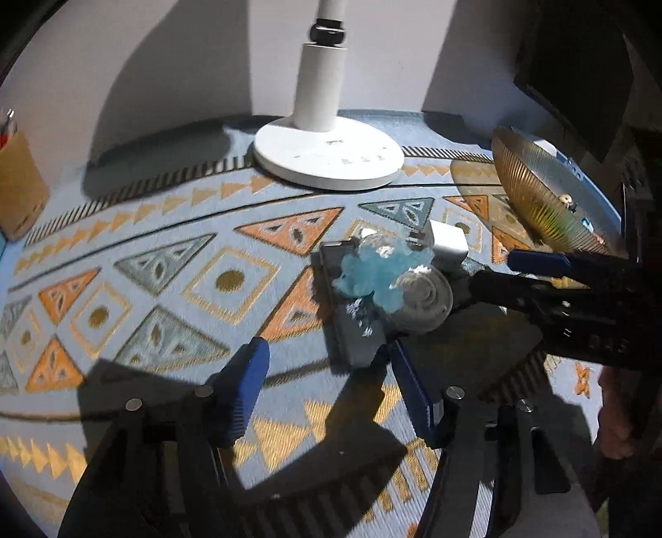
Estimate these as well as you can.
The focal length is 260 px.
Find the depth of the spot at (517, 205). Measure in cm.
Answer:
21.9 cm
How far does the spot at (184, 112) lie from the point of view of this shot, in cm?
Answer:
22.3 cm
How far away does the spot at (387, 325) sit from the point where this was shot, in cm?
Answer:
13.0 cm
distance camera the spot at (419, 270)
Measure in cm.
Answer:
14.9 cm
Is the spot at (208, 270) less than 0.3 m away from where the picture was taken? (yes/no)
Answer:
yes
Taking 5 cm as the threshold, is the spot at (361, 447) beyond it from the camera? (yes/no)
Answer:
yes
